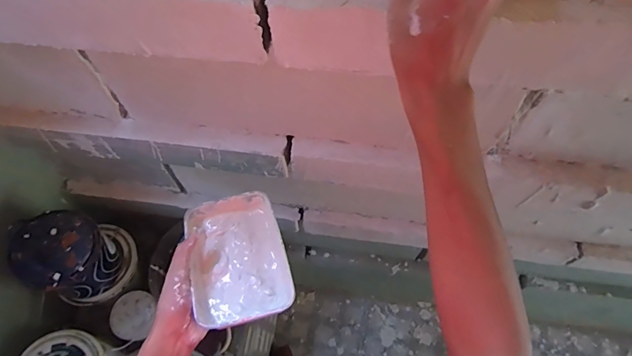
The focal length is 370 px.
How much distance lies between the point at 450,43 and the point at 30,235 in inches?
31.42

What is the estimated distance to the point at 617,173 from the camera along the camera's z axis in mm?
570

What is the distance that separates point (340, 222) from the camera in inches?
33.59

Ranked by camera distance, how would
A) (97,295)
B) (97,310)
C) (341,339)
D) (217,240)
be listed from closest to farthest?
(217,240)
(97,295)
(97,310)
(341,339)

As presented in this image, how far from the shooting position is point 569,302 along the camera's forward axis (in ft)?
4.321

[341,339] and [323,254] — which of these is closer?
[323,254]

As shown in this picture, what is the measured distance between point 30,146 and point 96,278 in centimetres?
28.5

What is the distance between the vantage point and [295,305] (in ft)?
4.921

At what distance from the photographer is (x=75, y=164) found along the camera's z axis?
0.884 m

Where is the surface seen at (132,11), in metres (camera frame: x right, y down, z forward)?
(-0.192, -0.174, 0.391)

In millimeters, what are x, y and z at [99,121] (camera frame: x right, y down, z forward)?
(-380, -99, 657)

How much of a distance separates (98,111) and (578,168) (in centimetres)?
79.1

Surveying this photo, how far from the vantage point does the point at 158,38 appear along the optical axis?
1.387ft

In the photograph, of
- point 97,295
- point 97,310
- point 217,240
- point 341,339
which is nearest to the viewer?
point 217,240

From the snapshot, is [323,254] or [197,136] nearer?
[197,136]

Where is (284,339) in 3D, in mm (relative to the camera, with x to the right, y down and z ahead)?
(-124, 630, 1453)

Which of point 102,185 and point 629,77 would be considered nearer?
point 629,77

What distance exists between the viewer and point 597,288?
40.31 inches

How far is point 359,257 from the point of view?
3.640 feet

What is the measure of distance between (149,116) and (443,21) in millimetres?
527

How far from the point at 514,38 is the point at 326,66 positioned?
192 millimetres

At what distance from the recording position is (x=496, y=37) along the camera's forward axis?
14.09 inches

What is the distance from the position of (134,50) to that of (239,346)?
0.785 m
